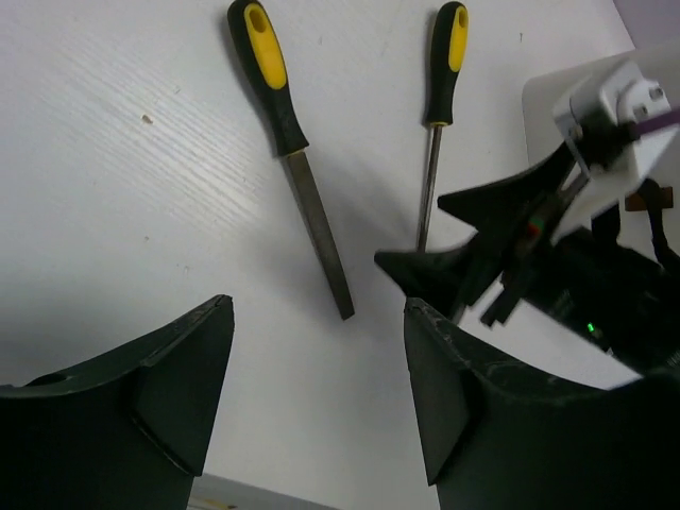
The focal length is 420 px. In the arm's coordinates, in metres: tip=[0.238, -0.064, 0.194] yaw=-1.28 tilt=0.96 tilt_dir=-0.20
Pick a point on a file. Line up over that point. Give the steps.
File: pixel (306, 197)
Going straight down, the gripper lands at: (186, 266)
Error right in the picture ≈ 0.092 m
Error up in the picture ≈ 0.052 m
Picture right, in the arm's axes = (cos(yaw), sin(yaw)) = (cos(-1.28), sin(-1.28)) = (0.287, -0.958)
Picture up, in the arm's axes = (-sin(yaw), cos(yaw)) = (0.958, 0.287)
Move = error right × picture right + error up × picture up = 0.092 × (0.287, -0.958) + 0.052 × (0.958, 0.287) = (0.076, -0.073) m
Goal = tip + move = (0.238, -0.064) + (0.076, -0.073) = (0.314, -0.137) m
Distance to move = √(0.076² + (-0.073)²) = 0.105 m
Lined up before the move (within 0.02 m)? 0.105 ≥ 0.02, so no
